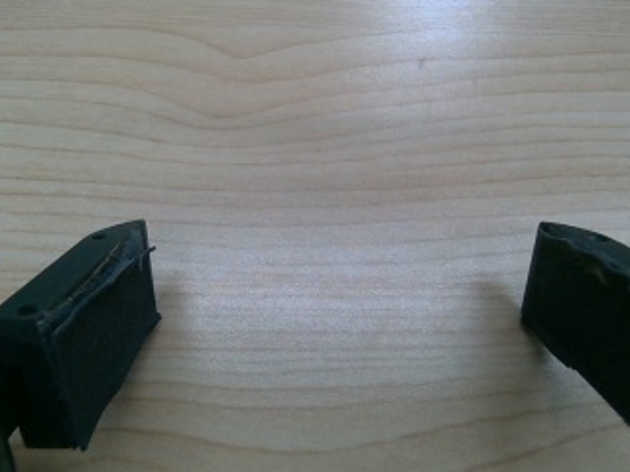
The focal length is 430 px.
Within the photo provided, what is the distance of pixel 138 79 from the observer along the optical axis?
0.427 ft

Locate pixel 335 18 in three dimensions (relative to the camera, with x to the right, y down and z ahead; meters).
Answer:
(0.007, -0.075, 0.146)

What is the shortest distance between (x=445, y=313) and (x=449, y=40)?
0.094 metres

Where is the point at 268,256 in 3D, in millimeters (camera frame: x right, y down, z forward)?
(-12, 5, 105)

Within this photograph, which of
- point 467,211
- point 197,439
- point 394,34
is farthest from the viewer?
point 394,34

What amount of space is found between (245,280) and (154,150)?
4.8 cm

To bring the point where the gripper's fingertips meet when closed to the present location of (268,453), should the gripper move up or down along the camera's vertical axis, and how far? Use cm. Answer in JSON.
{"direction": "down", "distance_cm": 3.8}

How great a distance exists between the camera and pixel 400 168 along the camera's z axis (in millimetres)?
118

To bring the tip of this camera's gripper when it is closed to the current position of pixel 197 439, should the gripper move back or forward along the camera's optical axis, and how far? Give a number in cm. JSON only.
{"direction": "back", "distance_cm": 2.7}

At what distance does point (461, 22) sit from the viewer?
147 millimetres

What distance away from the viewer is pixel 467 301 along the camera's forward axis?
10.2cm

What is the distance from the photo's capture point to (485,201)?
115 millimetres

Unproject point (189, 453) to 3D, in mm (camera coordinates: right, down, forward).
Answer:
(-26, 44, 85)

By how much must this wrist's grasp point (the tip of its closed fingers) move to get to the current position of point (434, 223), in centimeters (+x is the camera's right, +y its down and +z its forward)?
(2.6, -1.0, -0.2)

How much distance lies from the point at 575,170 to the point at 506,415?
0.071 meters

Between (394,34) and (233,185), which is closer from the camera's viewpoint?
(233,185)

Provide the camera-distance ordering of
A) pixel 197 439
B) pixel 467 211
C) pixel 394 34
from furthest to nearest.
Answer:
1. pixel 394 34
2. pixel 467 211
3. pixel 197 439

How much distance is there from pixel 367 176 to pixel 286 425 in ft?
0.216

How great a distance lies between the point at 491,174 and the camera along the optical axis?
119 mm

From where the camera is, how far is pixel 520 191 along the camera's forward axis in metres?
0.116

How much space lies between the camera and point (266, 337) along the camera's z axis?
0.314 ft

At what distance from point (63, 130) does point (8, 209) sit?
0.091 ft

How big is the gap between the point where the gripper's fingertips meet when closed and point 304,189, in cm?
2.0

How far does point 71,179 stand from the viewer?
0.368 feet

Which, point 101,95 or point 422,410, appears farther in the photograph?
point 101,95

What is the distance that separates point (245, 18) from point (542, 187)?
0.109 m
